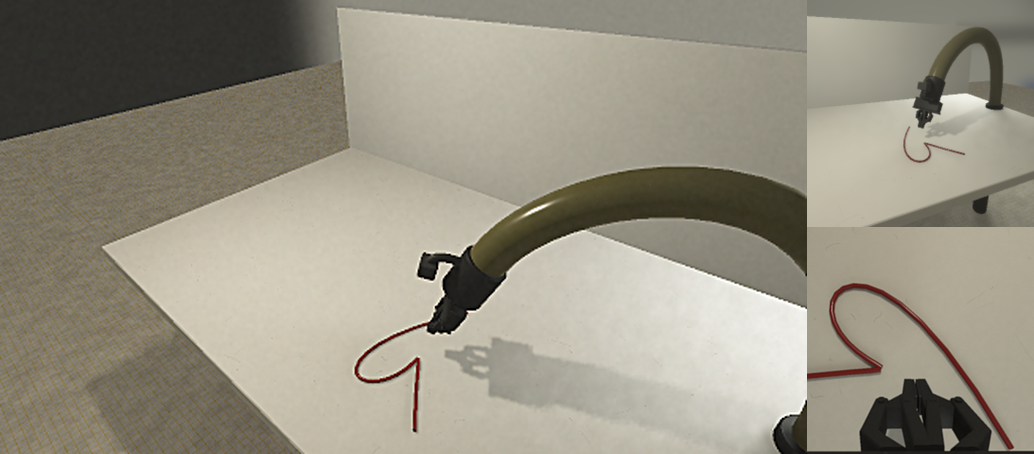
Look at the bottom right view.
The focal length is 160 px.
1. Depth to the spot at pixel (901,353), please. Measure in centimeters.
17.3 cm.
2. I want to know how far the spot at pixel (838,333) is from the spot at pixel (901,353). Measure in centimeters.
7.2 cm.
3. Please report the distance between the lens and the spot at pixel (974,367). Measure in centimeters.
18.2 cm.
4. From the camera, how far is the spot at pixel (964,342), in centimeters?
18.8 cm.
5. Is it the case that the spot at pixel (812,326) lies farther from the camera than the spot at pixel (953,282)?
No.
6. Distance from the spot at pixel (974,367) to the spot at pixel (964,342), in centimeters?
2.9 cm.
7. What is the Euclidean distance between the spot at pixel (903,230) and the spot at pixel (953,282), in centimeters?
10.0 cm.
